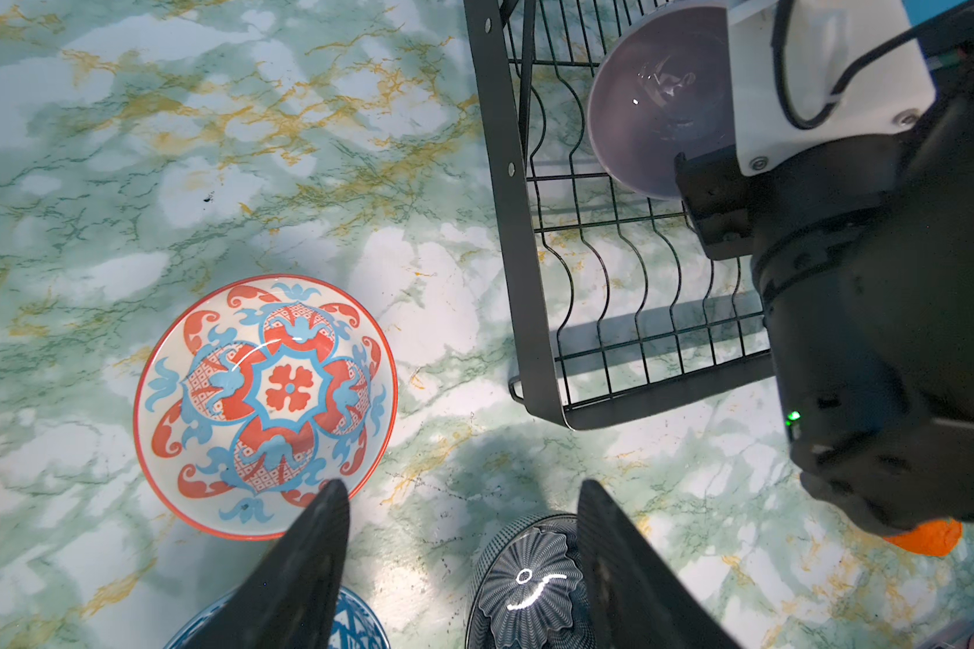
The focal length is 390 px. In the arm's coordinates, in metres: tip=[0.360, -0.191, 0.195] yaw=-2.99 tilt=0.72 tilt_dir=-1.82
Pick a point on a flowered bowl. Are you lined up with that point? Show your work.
Flowered bowl: pixel (269, 386)
Where the gripper would land, going straight down: (381, 421)
Gap right in the picture ≈ -0.063 m
Gap up in the picture ≈ 0.017 m
Picture right, in the arm's axes = (cos(yaw), sin(yaw)) = (cos(-2.99), sin(-2.99)) = (-0.989, -0.151)
Picture up, in the arm's axes = (-sin(yaw), cos(yaw)) = (0.151, -0.989)
Move = gap right * picture right + gap up * picture up = -0.063 * (-0.989, -0.151) + 0.017 * (0.151, -0.989) = (0.065, -0.007) m
Target = tip + move = (0.360, -0.191) + (0.065, -0.007) = (0.425, -0.198) m
Distance to move = sqrt(0.065^2 + (-0.007)^2) = 0.065 m
Lined up (within 0.02 m)? 0.065 >= 0.02, so no
